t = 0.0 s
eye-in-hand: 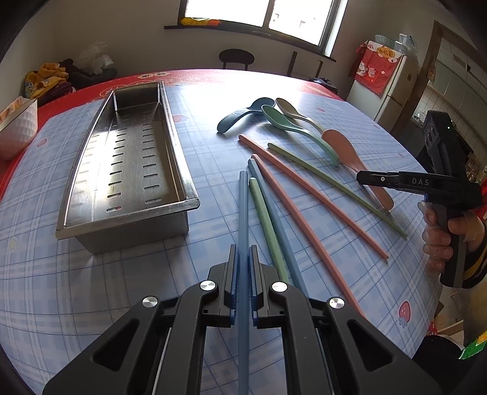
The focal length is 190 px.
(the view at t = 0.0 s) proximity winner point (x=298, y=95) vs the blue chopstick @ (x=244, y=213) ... blue chopstick @ (x=244, y=213)
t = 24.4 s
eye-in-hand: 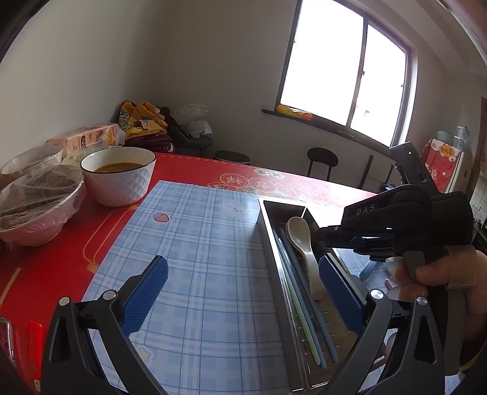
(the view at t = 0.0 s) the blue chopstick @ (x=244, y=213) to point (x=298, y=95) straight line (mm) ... 453
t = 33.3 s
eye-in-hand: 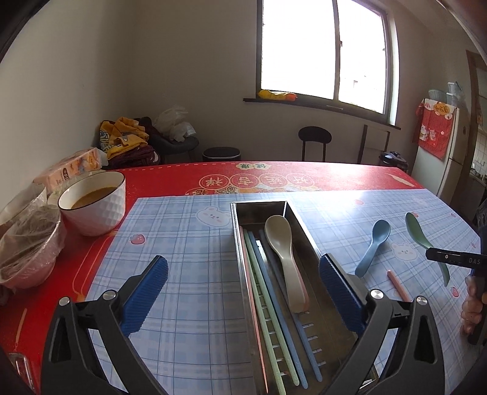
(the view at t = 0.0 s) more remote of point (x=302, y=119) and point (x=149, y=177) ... point (x=302, y=119)
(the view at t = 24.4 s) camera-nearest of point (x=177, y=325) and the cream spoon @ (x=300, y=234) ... point (x=177, y=325)
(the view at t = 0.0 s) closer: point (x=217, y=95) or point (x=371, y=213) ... point (x=371, y=213)
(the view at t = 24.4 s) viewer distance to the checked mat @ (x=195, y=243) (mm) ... 246
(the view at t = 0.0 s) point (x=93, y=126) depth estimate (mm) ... 141
